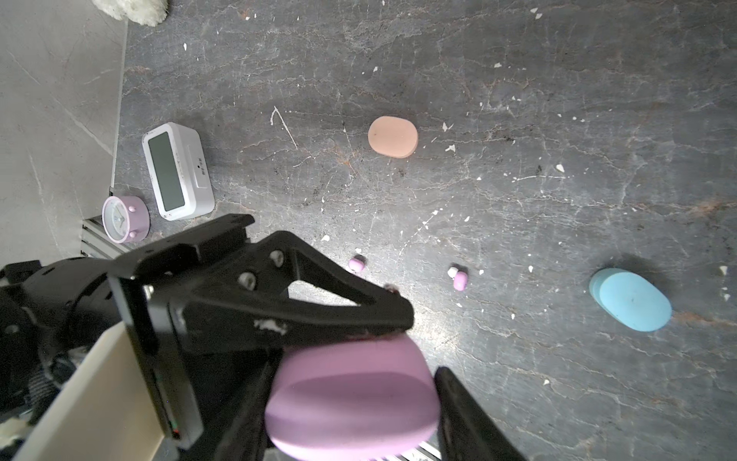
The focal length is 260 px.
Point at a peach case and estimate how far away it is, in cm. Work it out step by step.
Position in the image: (392, 136)
Edge pixels: (368, 132), (417, 142)
Size in the image = sqrt((417 - 368)^2 + (142 - 132)^2) = 50 px
Actual size: about 6.0 cm
Distance = focal length * actual size / size in the image = 260 * 6.0 / 50 = 31.2 cm
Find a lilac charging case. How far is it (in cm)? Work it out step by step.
Position in the image: (350, 398)
Edge pixels: (265, 413), (436, 391)
Size in the image = sqrt((436 - 265)^2 + (413 - 391)^2) = 172 px
Actual size: about 5.4 cm
Distance = focal length * actual size / size in the image = 260 * 5.4 / 172 = 8.2 cm
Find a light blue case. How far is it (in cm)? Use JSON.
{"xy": [632, 299], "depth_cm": 24.4}
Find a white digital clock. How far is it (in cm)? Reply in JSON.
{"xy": [177, 171], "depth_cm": 39.8}
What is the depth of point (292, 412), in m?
0.080
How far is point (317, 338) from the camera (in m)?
0.088
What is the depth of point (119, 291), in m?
0.087
